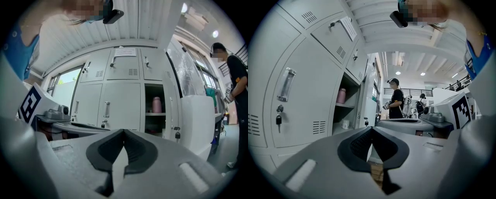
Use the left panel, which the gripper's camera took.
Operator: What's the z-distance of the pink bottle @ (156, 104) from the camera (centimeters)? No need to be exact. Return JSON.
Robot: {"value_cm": 45}
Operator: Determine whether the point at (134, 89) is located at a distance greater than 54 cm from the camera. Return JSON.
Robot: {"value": false}
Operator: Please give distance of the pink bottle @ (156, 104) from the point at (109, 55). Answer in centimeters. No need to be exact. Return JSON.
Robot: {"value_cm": 67}
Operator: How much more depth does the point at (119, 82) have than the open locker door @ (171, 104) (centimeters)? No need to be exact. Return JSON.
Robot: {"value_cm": 22}
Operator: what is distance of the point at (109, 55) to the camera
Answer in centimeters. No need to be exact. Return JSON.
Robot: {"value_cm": 53}
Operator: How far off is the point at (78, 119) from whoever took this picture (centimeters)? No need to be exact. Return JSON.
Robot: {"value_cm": 39}
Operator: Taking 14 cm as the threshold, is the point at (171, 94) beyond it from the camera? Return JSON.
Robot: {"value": true}
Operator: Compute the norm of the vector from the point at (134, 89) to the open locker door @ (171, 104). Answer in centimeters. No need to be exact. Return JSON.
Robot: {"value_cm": 25}
